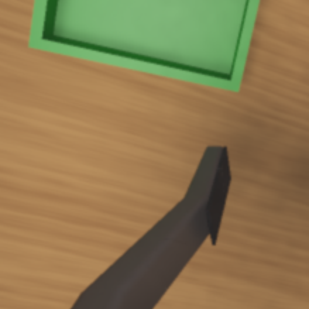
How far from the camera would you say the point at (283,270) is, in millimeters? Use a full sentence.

The range from the camera to the point at (283,270) is 256 mm.

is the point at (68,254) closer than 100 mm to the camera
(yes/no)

No.

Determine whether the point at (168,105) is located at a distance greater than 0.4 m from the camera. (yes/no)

No.

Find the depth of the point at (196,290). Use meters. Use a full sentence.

The camera sees the point at (196,290) at a depth of 0.263 m.

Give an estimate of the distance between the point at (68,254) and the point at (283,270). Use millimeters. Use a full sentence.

Measured point to point, the point at (68,254) and the point at (283,270) are 101 mm apart.

